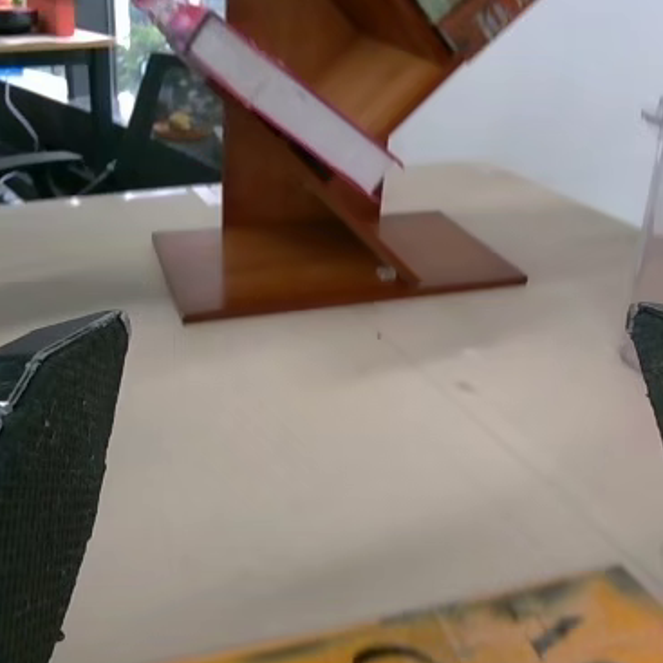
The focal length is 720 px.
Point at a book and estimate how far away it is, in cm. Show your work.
Location: (201, 37)
Endpoints: (243, 103), (275, 61)
Size in the image = sqrt((275 - 243)^2 + (103 - 61)^2) = 53 px
True size ≈ 3.1 cm
Distance = focal length * true size / size in the image = 720 * 3.1 / 53 = 42.1 cm
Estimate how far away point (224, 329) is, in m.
0.52
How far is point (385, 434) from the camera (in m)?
0.41
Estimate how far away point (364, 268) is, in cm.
60.9
